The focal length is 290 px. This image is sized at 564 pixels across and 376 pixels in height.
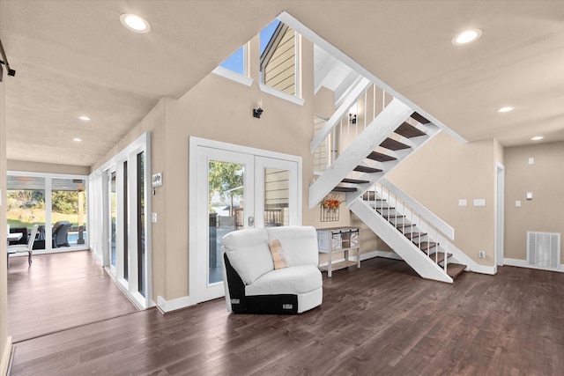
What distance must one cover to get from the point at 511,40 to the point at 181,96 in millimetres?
3088

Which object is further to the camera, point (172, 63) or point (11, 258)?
point (11, 258)

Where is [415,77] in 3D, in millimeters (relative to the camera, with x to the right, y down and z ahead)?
(1266, -1045, 2707)

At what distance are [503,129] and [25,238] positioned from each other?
1079 centimetres

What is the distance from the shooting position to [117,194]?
455 centimetres

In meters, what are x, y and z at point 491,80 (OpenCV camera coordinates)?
(2.03, -1.04, 2.77)

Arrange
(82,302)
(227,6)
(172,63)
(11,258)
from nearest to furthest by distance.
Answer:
(227,6) → (172,63) → (82,302) → (11,258)

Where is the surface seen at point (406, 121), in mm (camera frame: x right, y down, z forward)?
(1823, -966, 4172)

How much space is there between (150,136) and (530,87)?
4306mm

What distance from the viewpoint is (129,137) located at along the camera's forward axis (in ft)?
15.1

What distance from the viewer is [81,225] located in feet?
27.0

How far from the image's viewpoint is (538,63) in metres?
2.44

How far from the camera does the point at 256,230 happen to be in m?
3.60

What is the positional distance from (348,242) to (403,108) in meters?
2.57

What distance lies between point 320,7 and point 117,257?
4.66 m

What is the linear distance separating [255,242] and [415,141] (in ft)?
9.73

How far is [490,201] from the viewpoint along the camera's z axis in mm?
5074

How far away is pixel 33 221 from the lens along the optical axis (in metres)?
7.53

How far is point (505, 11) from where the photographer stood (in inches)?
70.2

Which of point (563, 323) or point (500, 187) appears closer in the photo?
point (563, 323)

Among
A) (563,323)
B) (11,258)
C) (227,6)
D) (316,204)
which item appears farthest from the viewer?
(11,258)

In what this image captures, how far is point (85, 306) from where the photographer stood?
11.7 ft

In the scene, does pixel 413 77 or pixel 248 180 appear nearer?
pixel 413 77
